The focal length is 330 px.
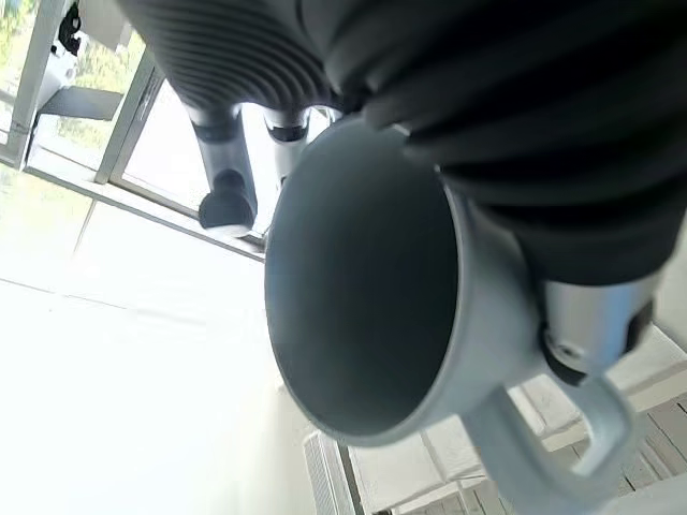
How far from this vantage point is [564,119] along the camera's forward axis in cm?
4.6

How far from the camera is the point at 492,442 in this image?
8.2cm

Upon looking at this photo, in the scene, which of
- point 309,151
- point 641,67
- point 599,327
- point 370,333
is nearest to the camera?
point 641,67

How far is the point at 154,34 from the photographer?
7.3cm

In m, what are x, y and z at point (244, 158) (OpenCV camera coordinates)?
(-0.041, -0.045, 0.129)

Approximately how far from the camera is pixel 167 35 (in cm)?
7.2

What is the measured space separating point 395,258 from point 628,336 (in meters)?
0.076

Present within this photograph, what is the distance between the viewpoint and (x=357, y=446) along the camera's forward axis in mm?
88

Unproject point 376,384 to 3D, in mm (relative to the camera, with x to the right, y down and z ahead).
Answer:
(9, 37, 111)

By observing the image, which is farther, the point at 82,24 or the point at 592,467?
the point at 82,24

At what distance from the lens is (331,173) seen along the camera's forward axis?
0.111 meters

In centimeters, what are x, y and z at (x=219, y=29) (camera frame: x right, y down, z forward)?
(-2.7, -5.0, 6.8)

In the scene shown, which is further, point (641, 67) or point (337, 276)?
point (337, 276)

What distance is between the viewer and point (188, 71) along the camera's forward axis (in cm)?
8.3

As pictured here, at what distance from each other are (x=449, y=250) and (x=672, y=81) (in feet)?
0.286

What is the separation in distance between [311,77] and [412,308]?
0.087m

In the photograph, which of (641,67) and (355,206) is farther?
(355,206)

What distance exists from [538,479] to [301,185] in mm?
106

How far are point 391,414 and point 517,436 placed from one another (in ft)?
0.109

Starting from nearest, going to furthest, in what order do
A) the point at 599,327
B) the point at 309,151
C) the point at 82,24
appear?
the point at 599,327 → the point at 309,151 → the point at 82,24

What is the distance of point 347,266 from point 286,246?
25 mm

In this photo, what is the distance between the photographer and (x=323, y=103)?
3.76 inches

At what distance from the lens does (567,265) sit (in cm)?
6.5
